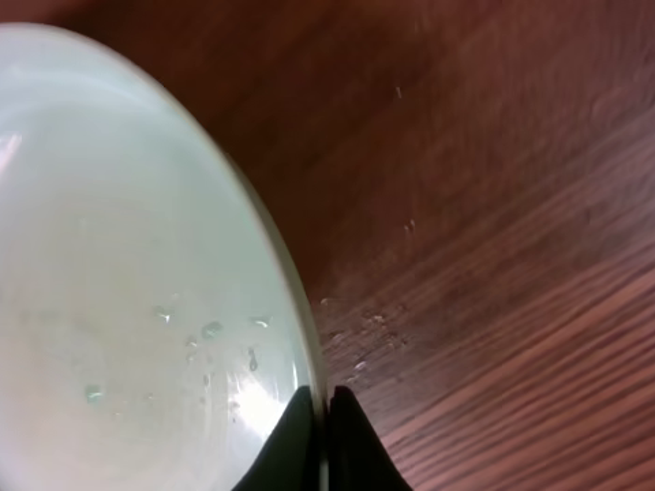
From where the picture was taken, the surface at (85, 352) is about 12 centimetres away.
The depth of the surface at (139, 326) is 11 centimetres.
Between the surface at (116, 160) and the surface at (511, 359), the one closer to the camera is the surface at (116, 160).
In the comparison between the surface at (329, 373) and the surface at (425, 102), the closer to the camera is the surface at (425, 102).
The surface at (650, 348) sits 13 centimetres from the camera.
